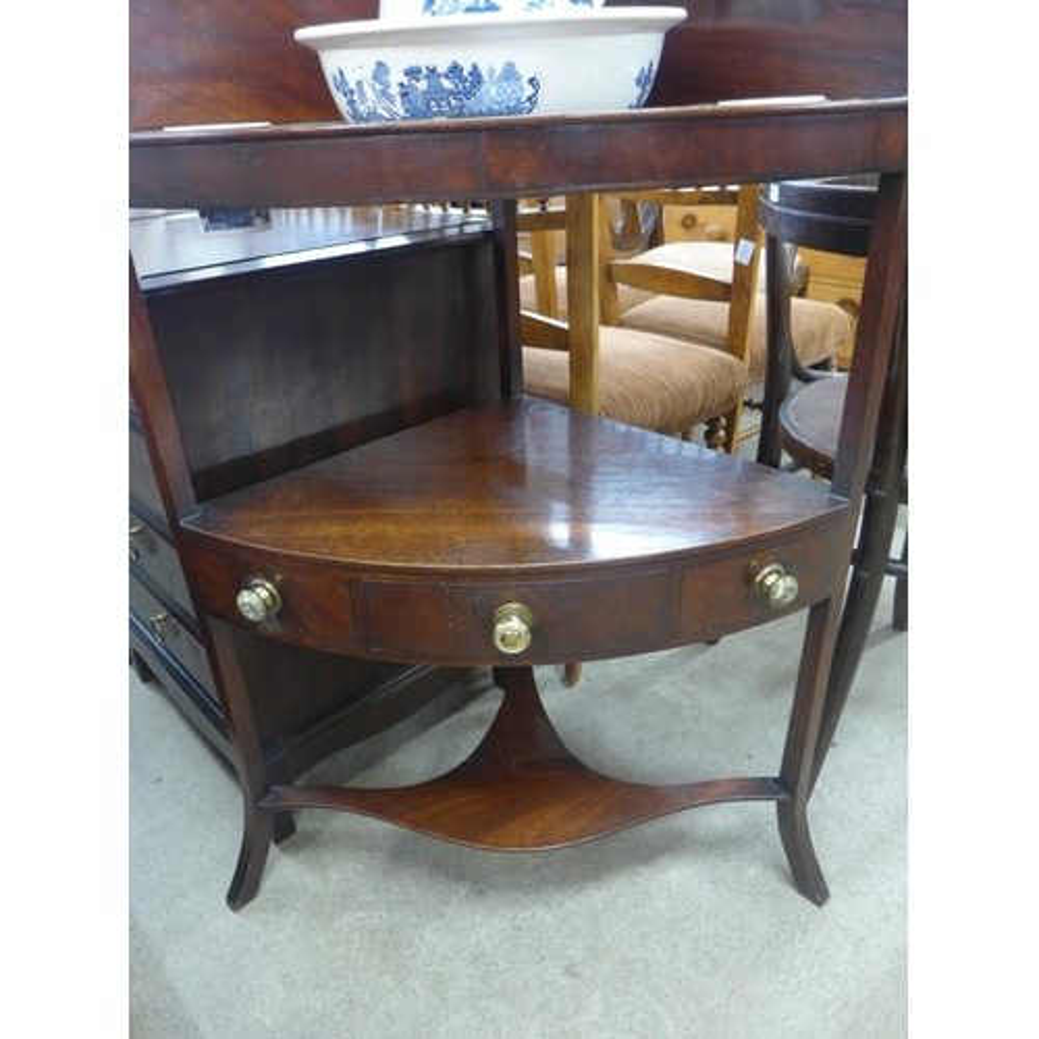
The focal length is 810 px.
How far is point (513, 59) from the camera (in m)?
0.51
